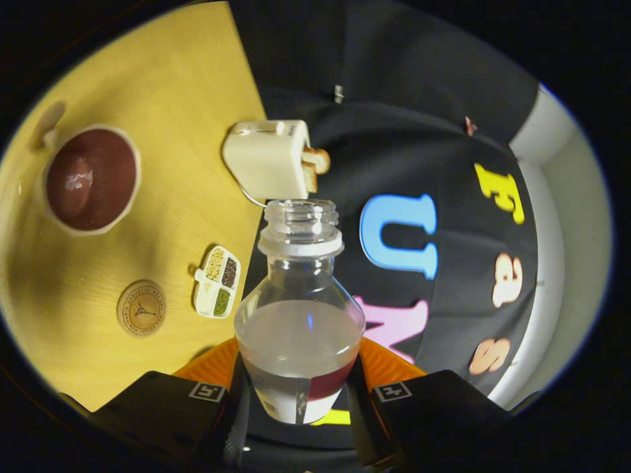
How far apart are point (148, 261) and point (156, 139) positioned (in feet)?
0.64

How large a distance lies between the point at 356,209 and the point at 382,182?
173 mm

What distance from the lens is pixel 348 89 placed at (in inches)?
33.74

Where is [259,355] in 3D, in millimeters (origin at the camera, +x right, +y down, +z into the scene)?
(-23, 58, 76)

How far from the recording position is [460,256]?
673mm

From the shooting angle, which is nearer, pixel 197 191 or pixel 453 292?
pixel 197 191

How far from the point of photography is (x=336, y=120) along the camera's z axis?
2.920 feet

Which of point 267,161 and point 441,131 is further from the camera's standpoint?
point 441,131

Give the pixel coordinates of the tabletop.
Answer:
(165, 79)

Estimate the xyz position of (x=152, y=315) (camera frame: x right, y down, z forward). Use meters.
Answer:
(-0.220, 0.120, 0.210)

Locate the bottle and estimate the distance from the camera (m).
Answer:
(299, 309), 0.084 m

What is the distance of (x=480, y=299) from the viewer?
2.020 feet

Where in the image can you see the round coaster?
(141, 309)

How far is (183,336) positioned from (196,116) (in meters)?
0.44

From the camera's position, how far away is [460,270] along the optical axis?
656 millimetres

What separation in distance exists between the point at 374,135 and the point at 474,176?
534 mm

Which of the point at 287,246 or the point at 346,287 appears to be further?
the point at 346,287

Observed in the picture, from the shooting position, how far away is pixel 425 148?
0.84m

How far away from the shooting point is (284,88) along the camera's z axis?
85.5cm

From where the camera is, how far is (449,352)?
1.835 ft
